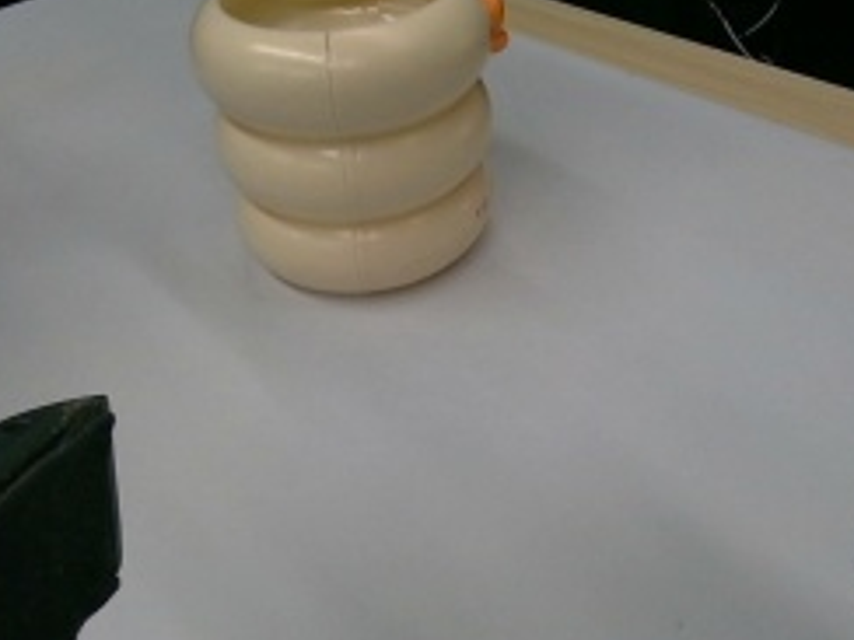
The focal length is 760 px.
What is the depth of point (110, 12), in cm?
52.2
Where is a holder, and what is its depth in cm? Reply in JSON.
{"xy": [348, 117], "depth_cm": 23.4}
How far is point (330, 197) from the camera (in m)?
0.254
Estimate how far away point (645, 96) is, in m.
0.382
